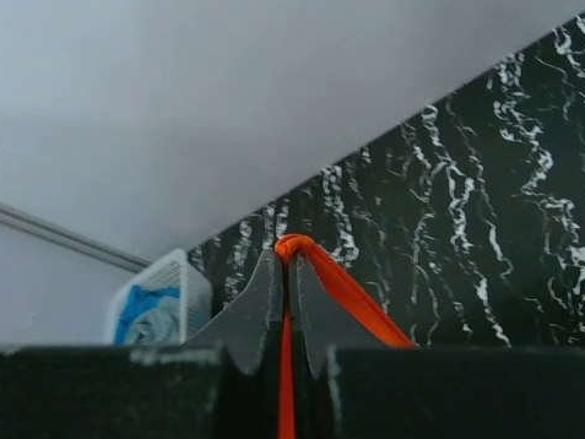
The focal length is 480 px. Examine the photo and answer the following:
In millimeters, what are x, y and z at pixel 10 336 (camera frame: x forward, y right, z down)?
(900, -528, 219)

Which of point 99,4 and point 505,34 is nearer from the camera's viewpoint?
point 99,4

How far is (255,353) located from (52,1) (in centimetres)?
69.2

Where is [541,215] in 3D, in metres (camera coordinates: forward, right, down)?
(0.613, 0.319, -0.006)

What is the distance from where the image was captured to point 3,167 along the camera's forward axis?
863mm

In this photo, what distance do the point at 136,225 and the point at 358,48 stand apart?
61.7 cm

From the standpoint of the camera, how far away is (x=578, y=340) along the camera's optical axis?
1.748 feet

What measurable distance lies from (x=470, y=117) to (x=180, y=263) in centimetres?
60.7

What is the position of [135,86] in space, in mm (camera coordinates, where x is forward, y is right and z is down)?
(738, -244, -207)

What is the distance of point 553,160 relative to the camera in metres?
0.630

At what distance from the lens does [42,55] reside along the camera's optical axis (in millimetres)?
678

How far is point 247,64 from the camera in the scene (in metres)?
0.721

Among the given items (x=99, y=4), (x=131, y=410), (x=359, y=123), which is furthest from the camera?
(x=359, y=123)

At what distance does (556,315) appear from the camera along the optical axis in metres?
0.557

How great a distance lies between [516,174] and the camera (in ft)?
2.157

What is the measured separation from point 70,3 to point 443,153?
57.9 cm

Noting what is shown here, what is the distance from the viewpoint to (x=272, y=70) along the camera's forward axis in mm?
734

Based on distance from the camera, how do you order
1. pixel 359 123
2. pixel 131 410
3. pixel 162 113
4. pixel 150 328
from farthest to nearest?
pixel 150 328, pixel 359 123, pixel 162 113, pixel 131 410

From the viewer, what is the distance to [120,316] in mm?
1062

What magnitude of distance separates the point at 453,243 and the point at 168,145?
507mm

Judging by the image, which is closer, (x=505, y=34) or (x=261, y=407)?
(x=261, y=407)

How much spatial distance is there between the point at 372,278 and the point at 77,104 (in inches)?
21.46

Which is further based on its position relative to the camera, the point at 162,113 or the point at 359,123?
the point at 359,123
